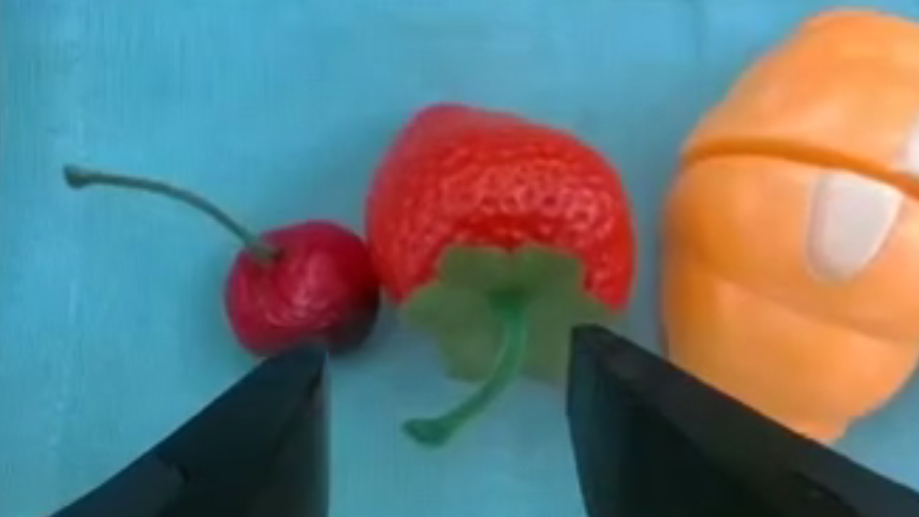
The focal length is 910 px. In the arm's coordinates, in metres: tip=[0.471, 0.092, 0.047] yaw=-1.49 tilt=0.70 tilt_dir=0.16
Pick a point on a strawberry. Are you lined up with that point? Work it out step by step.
Strawberry: at (498, 209)
Going straight down, the gripper lands at: (441, 406)
Gap right in the picture ≈ 0.008 m
Gap up in the picture ≈ 0.021 m
Picture right, in the arm's axes = (cos(yaw), sin(yaw)) = (cos(-1.49), sin(-1.49)) = (0.081, -0.997)
Picture up, in the arm's axes = (-sin(yaw), cos(yaw)) = (0.997, 0.081)
Move = gap right × picture right + gap up × picture up = 0.008 × (0.081, -0.997) + 0.021 × (0.997, 0.081) = (0.022, -0.006) m
Target = tip + move = (0.471, 0.092) + (0.022, -0.006) = (0.493, 0.086) m
Distance to move = √(0.022² + (-0.006)²) = 0.023 m
Lined up (within 0.02 m)? 0.023 ≥ 0.02, so no
